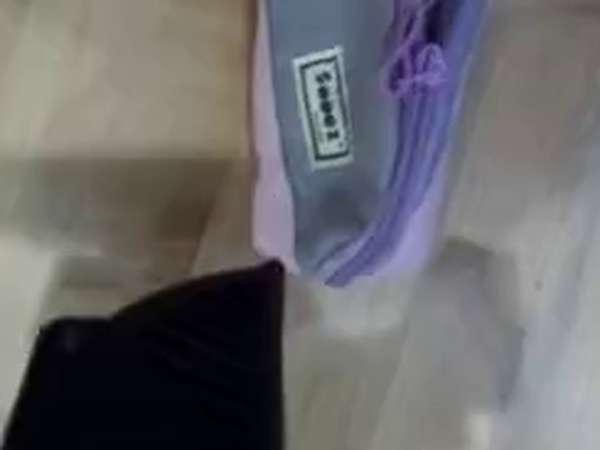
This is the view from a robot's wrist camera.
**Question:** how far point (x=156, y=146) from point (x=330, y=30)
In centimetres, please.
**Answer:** Approximately 9.2 cm.

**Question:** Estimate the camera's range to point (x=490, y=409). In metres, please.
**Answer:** Approximately 0.372 m.

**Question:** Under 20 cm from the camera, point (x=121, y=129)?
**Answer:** No.

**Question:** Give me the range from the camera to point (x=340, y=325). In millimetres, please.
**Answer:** Somewhere near 361 mm.

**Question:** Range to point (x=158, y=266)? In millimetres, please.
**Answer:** The depth is 348 mm.

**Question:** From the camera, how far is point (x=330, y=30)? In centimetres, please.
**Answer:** It's 29.4 cm away.

